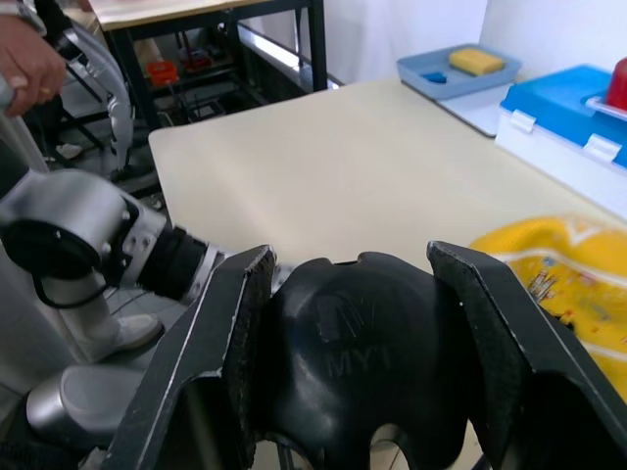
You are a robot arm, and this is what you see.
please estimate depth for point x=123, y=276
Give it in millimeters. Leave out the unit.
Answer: 310
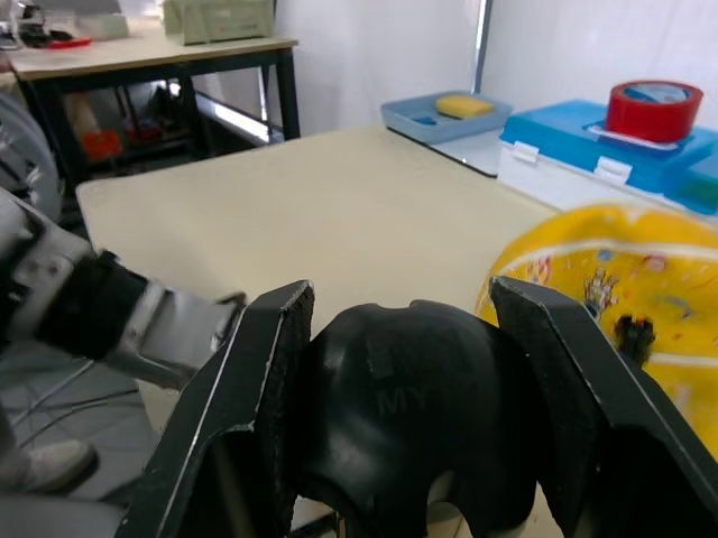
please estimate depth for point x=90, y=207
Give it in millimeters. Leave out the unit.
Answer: 636
